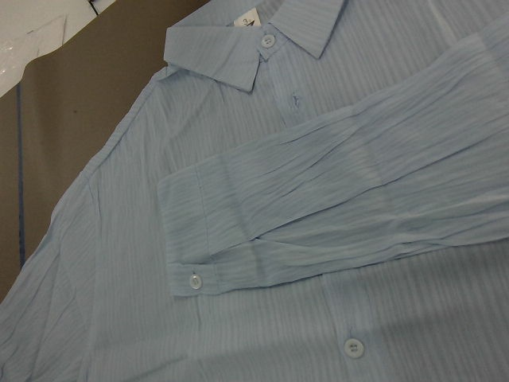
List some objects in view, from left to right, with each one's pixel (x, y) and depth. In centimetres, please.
1. clear plastic bag: [15, 54], 79.1 cm
2. light blue shirt: [305, 190], 28.3 cm

